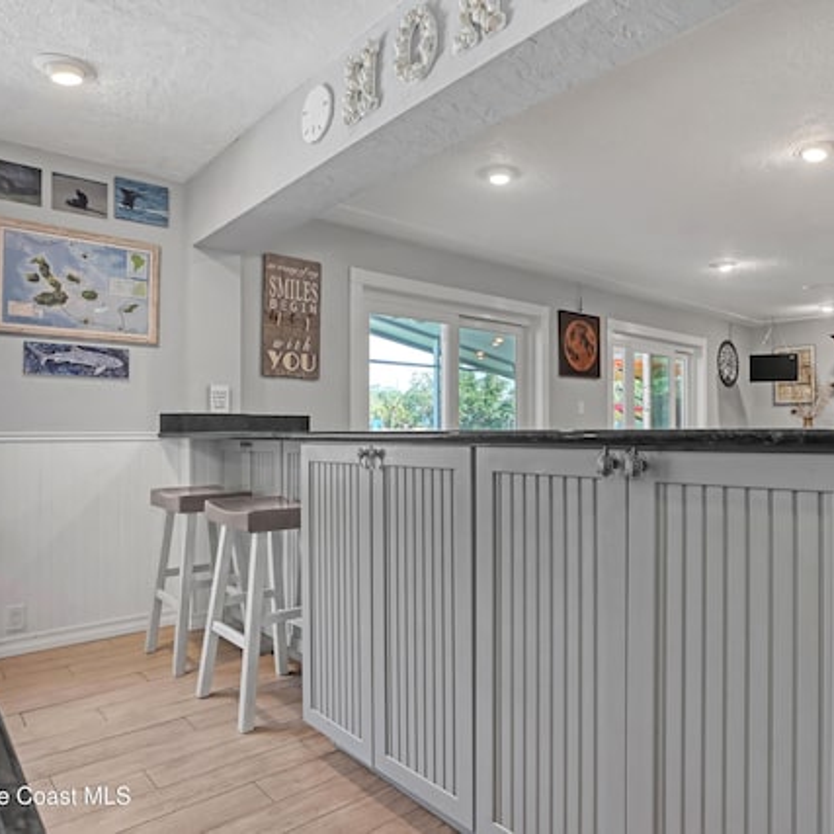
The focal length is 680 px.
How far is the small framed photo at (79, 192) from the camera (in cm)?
321.3
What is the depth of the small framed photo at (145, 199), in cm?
340.0
